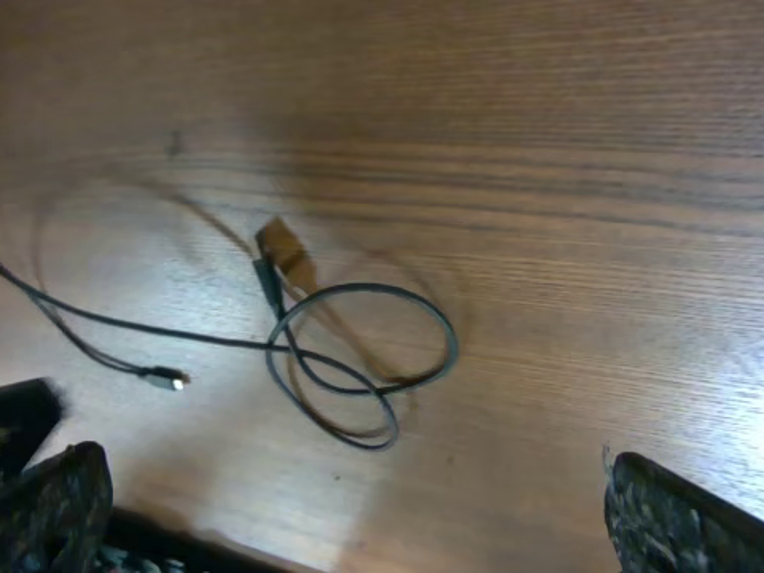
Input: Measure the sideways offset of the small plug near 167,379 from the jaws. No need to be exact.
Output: It's 14 centimeters to the left.
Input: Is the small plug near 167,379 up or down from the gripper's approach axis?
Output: Move down.
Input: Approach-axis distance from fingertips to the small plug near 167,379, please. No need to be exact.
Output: 24 centimeters along the approach axis.
